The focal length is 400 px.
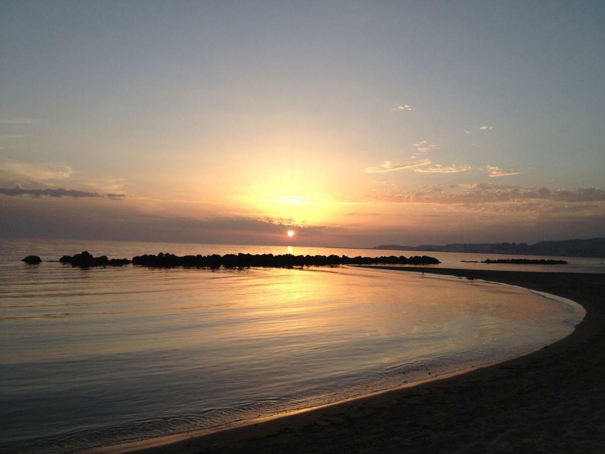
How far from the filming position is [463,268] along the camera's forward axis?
2889 inches

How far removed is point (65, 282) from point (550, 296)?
117 ft

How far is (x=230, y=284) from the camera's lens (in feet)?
105

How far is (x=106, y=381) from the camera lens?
8789 millimetres

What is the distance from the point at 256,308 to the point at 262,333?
595 cm

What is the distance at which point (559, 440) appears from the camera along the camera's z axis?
5.71 m

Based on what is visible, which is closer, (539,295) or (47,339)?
(47,339)

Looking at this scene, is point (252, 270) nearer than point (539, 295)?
No

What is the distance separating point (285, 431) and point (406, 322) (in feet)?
38.3

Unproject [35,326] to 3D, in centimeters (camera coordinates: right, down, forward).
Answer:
(-958, 355, 1452)

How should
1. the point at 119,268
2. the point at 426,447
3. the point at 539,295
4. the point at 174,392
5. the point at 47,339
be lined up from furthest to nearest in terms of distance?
the point at 119,268
the point at 539,295
the point at 47,339
the point at 174,392
the point at 426,447

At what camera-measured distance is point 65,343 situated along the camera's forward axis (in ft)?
39.6

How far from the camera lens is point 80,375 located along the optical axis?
30.0 ft

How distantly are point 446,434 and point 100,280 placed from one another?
102ft

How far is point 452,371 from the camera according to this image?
974 centimetres

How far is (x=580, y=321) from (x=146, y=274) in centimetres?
3515

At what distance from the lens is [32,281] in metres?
30.0

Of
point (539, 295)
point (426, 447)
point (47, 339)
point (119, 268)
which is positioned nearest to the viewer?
point (426, 447)

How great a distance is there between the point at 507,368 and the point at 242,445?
23.3ft

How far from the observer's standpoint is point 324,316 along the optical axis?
18.4 metres

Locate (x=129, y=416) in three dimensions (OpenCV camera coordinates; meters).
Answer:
(-2.93, 3.22, 6.87)

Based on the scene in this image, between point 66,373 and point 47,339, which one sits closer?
point 66,373

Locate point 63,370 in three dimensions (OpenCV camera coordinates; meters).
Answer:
(-5.64, 3.37, 9.54)
